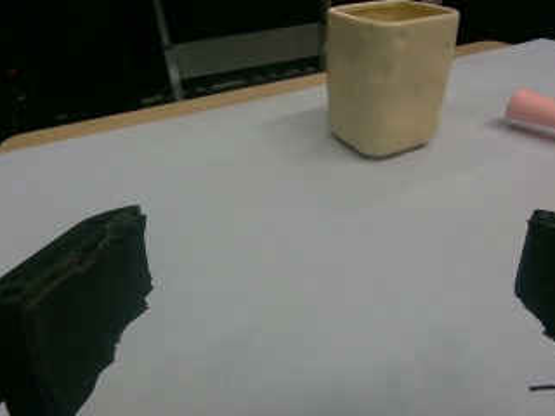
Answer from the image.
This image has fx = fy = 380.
- farther from lens, the cup at (391, 77) or pixel (302, 373): the cup at (391, 77)
- pixel (347, 92) range from camera: 30.9 cm
- measured depth of pixel (228, 158): 34.3 cm
- measured depth of pixel (56, 269): 6.4 cm
- lens-to-pixel (512, 255) distance: 22.6 cm
- pixel (40, 236) z distance from camera: 27.1 cm
- camera range to pixel (97, 271): 7.1 cm
